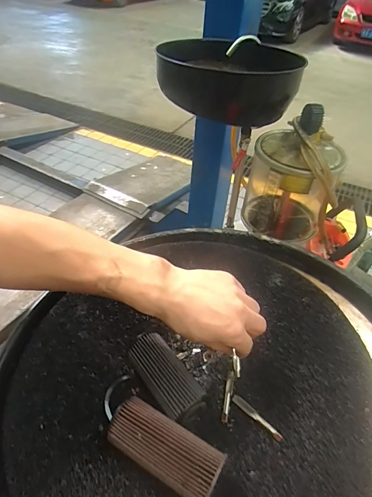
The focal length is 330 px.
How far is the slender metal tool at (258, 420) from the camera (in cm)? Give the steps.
Opposite edges: (233, 396), (282, 440)
Real span across the view ≈ 7.8 cm
Span in the image = √((282 − 233)² + (440 − 396)²) = 66 px
Depth = focal length × real span ÷ span in the image = 330 × 7.8 ÷ 66 = 39.0 cm
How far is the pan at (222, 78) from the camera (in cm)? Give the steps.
Opposite edges: (155, 53), (298, 91)
Real span across the view ≈ 42.6 cm
Span in the image = √((298 − 155)² + (91 − 53)²) = 148 px
Depth = focal length × real span ÷ span in the image = 330 × 42.6 ÷ 148 = 95.0 cm
